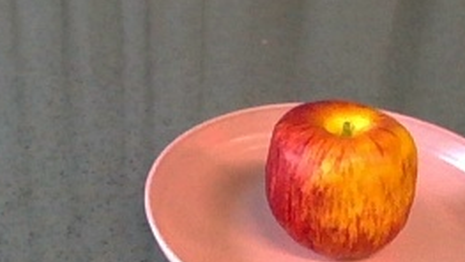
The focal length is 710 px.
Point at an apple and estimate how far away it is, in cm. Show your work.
Position in the image: (340, 174)
Edges: (341, 101), (341, 259)
Size in pixels = 259 - 101 = 158 px
Physical size ≈ 7.4 cm
Depth = focal length × physical size / size in pixels = 710 × 7.4 / 158 = 33.3 cm
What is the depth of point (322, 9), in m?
0.68
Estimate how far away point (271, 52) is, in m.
0.59
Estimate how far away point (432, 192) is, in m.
0.38
